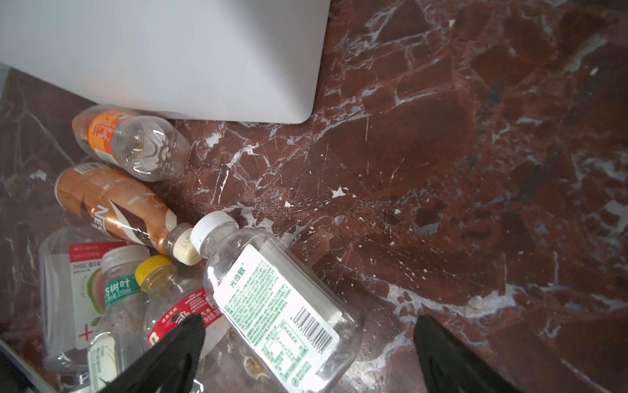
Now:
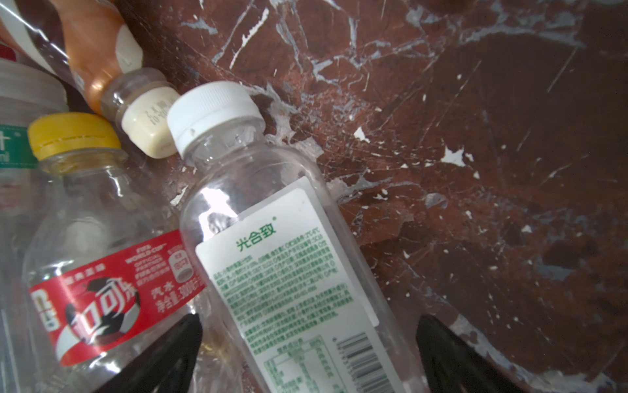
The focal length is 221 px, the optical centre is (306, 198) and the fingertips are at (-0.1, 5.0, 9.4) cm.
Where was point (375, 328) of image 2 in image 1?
[308, 302]
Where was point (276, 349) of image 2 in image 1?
[265, 338]
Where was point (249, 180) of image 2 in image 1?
[226, 250]
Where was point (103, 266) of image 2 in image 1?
[176, 308]
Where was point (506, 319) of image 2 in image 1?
[420, 273]
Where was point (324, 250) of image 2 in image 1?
[269, 269]
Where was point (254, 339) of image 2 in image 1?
[253, 337]
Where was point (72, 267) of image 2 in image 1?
[163, 314]
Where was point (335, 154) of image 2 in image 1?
[279, 220]
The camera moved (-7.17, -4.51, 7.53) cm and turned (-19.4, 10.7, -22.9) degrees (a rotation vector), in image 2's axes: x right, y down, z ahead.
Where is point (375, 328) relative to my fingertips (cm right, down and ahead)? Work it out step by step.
In image 1: (308, 302)
Lens distortion: small
With the camera's turn undone = (308, 302) rotated by (19.4, -10.7, 22.9) degrees = (244, 209)
Shift in x = 244 − 375 = -131 px
Pixels from centre = 244 − 306 = -62 px
Depth = (focal length × move right − pixels from centre × move ahead) / shift = (221 × (-7.17) − (-62) × 7.53) / (-131) = (-1584.57 − (-466.86)) / (-131) = -1117.71 / (-131) = 8.5 cm
Right of the camera ≈ 2.7 cm
Down from the camera ≈ 4.7 cm
Offset = (right, down, depth) − fingertips = (2.7, 4.7, 8.5) − (-0.1, 5.0, 9.4) = (2.8, -0.3, -0.9) cm
Between the fingers? maybe
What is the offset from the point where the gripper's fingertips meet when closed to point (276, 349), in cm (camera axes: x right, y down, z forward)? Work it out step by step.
In image 1: (265, 338)
Lens distortion: small
With the camera's turn undone = (265, 338) rotated by (19.4, -10.7, 22.9) degrees = (194, 224)
Shift in y = 224 − 349 = -125 px
Pixels from centre = 224 − 198 = 26 px
Depth = (focal length × move down − pixels from centre × move ahead) / shift = (221 × (-4.51) − 26 × 7.53) / (-125) = (-996.71 − 195.78) / (-125) = -1192.49 / (-125) = 9.5 cm
Right of the camera ≈ -1.3 cm
Down from the camera ≈ 6.1 cm
Offset = (right, down, depth) − fingertips = (-1.3, 6.1, 9.5) − (-0.1, 5.0, 9.4) = (-1.2, 1.1, 0.1) cm
Between the fingers? yes
